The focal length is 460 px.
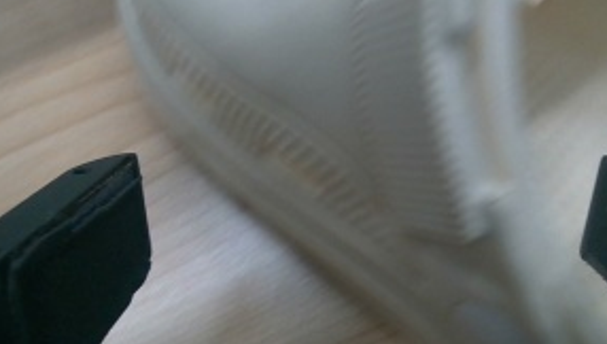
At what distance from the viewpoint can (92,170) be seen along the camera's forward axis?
3.35 inches

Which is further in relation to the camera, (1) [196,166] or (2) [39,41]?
(2) [39,41]

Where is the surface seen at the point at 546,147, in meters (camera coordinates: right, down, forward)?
(0.082, -0.008, 0.150)

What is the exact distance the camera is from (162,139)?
15.8cm

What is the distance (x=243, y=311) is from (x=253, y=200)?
33mm

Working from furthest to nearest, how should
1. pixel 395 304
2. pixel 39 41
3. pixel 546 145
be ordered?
1. pixel 39 41
2. pixel 546 145
3. pixel 395 304

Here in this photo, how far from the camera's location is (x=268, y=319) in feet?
0.441

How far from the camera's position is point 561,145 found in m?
0.150

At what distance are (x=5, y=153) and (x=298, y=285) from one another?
0.349 ft

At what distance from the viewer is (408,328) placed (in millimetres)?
129

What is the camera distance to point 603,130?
152mm

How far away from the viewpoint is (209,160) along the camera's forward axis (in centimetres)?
14.8

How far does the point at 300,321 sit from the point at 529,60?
12.1 centimetres

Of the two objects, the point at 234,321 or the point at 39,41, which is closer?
the point at 234,321

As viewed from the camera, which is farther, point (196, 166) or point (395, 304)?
point (196, 166)

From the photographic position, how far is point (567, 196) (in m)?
0.138

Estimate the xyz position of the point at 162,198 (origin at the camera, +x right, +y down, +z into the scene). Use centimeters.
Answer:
(-4.5, 0.9, 15.0)

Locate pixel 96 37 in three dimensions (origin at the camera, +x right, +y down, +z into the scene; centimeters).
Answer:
(-7.6, -5.0, 17.6)

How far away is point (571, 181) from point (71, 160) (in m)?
0.163

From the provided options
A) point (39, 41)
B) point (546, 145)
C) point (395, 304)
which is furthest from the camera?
point (39, 41)

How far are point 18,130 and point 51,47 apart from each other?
0.034 meters

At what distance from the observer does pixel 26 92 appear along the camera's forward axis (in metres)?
0.168
